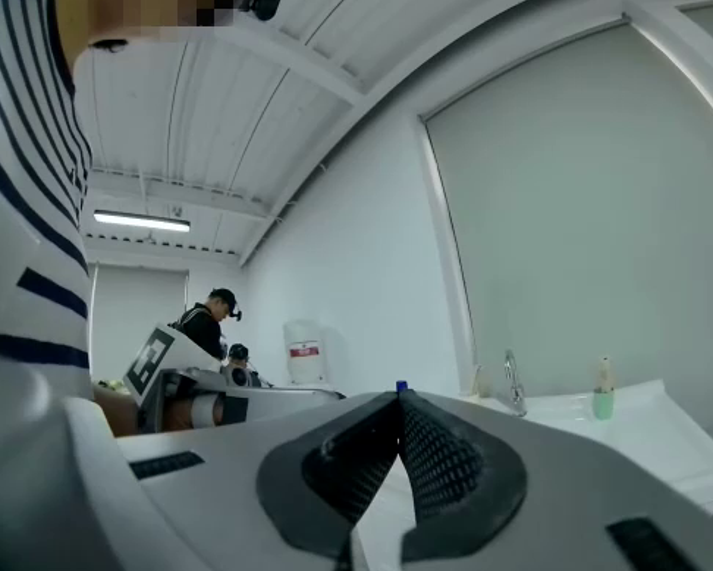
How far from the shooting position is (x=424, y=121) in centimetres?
123.5

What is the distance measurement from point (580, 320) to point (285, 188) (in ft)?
8.15

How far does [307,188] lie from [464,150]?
1.59 metres

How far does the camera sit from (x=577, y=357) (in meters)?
0.57

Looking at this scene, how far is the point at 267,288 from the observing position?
285.5 cm

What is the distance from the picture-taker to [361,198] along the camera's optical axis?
1.44 m

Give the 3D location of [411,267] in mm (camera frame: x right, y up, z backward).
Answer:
(270, 88, -1071)

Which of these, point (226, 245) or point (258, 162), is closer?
point (258, 162)

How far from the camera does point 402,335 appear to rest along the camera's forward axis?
42.88 inches

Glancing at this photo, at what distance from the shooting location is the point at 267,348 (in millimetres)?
2789

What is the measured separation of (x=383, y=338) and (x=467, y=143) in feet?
3.94

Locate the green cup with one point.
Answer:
[603, 402]

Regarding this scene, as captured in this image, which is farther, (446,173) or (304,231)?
(304,231)

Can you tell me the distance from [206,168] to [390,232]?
203.5 cm

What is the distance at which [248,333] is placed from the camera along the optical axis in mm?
3667

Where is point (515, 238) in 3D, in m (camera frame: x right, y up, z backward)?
(0.693, 0.210, -0.807)

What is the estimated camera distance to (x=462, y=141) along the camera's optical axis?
103.1 centimetres
